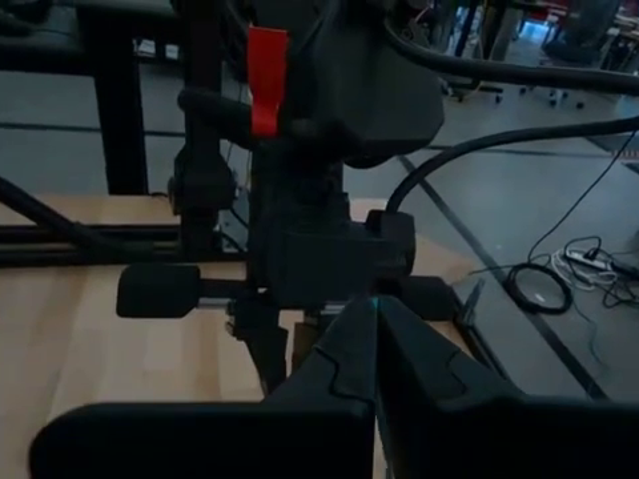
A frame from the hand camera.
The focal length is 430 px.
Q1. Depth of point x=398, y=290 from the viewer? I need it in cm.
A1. 25.4cm

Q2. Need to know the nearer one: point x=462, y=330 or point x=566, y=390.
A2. Point x=462, y=330

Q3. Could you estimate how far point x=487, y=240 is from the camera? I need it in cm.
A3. 223.3cm

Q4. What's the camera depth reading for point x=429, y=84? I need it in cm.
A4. 19.5cm

